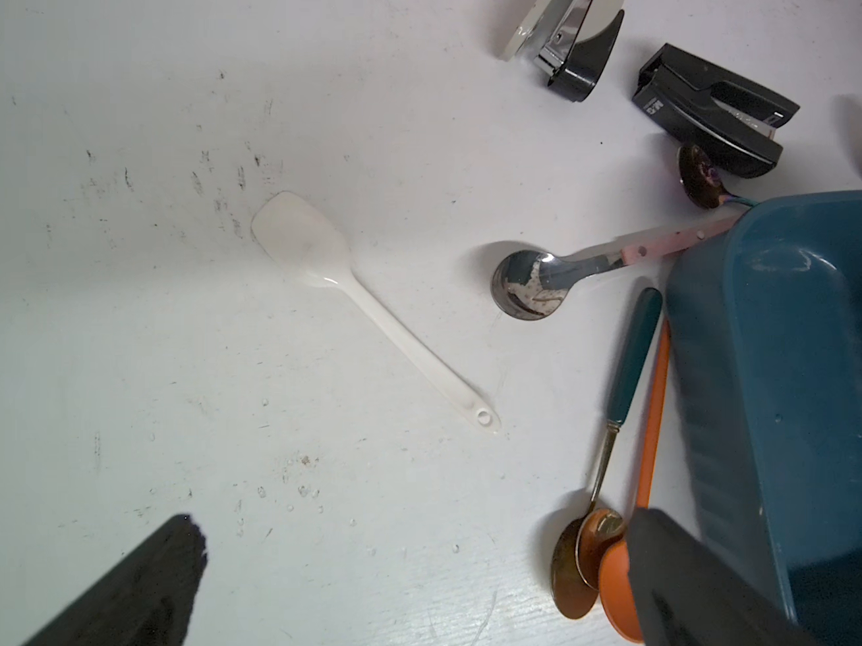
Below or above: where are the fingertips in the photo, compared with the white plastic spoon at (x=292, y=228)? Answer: Below
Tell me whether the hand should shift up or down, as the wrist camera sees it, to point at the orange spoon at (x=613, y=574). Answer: Down
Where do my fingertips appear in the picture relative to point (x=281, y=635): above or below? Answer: Above
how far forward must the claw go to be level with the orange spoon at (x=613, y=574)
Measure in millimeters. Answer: 91 millimeters
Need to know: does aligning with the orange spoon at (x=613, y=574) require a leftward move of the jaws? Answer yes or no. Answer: No
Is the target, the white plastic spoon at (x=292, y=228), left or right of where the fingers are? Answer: Left
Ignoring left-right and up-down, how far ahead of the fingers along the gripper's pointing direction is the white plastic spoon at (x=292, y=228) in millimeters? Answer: 188 millimeters
